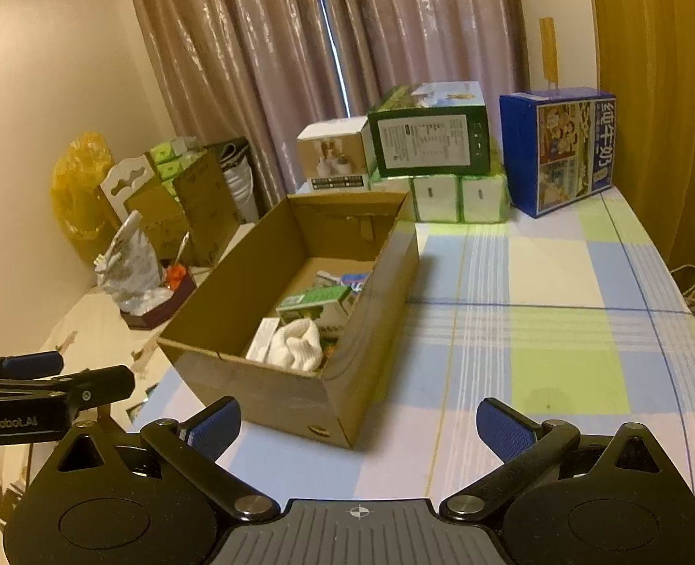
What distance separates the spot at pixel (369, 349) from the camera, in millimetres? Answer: 374 millimetres
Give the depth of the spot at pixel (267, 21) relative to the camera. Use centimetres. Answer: 133 centimetres
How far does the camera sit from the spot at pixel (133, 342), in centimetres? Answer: 105 centimetres
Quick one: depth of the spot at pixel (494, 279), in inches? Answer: 20 inches
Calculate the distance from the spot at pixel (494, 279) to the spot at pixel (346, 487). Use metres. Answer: 0.37 metres
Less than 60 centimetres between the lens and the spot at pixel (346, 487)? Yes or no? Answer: yes
